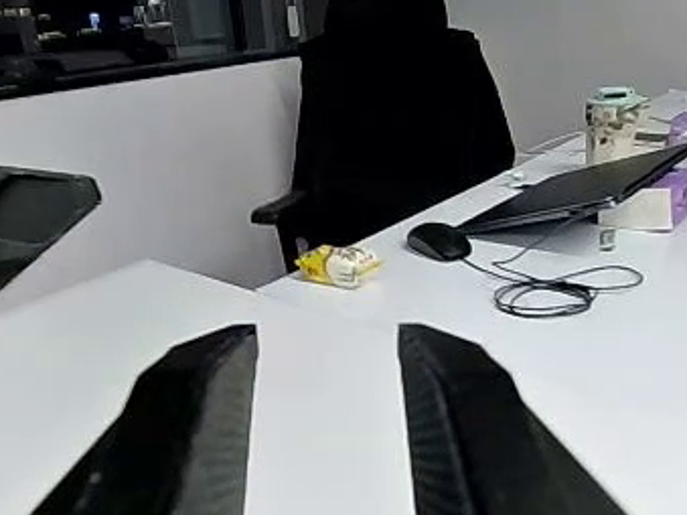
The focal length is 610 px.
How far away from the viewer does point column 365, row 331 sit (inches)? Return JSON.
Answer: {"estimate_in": 25.5}
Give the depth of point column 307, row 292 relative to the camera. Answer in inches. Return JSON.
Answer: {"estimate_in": 29.9}
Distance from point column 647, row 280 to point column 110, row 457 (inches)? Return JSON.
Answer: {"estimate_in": 29.1}
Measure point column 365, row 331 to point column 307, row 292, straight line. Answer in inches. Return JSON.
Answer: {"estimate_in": 5.3}
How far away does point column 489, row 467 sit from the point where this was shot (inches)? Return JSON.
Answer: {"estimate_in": 2.5}
